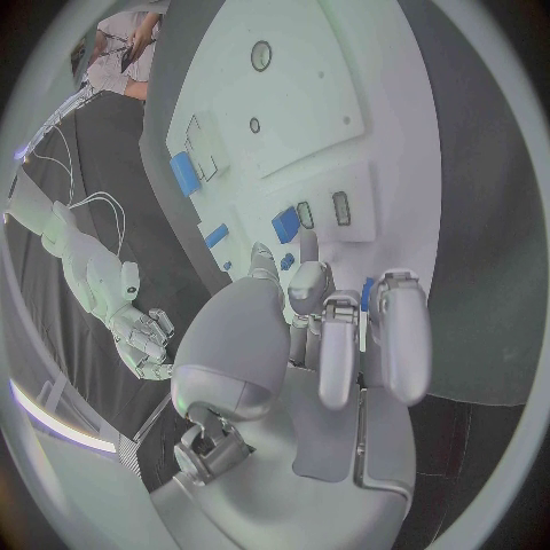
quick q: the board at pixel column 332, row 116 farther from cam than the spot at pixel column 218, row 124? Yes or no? No
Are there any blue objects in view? Yes, there are several blue objects in view.
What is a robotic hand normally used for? Grasping and handling objects
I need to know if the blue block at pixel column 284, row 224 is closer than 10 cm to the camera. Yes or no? No
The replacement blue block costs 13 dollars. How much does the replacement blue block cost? 13 dollars
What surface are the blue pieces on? A white tabletop
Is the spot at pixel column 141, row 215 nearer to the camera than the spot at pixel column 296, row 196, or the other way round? spot at pixel column 296, row 196
